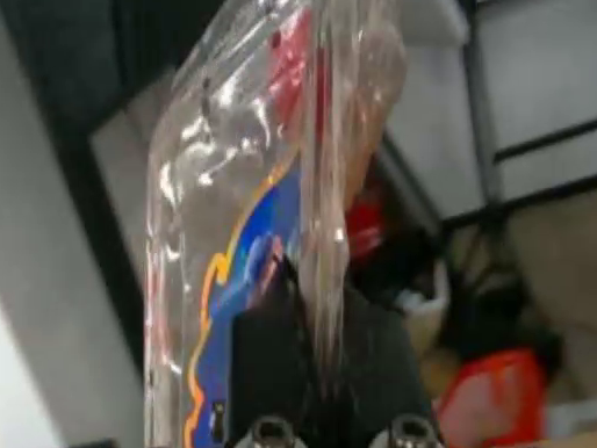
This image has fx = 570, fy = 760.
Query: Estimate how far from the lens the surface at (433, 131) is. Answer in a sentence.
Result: That's 3.1 m.
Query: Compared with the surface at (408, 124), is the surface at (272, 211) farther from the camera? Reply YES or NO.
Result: NO
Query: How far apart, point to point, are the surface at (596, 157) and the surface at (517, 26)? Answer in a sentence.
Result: It's about 0.7 m.
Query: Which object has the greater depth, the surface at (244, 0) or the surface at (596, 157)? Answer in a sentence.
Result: The surface at (596, 157) is deeper.
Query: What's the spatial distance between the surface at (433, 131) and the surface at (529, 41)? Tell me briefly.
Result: Estimated: 0.5 m.
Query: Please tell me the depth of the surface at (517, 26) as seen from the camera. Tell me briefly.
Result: 2.9 m, roughly.
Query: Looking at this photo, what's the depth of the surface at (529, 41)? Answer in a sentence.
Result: It's about 2.9 m away.
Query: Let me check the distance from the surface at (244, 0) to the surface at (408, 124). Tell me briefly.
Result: 3.0 m or so.
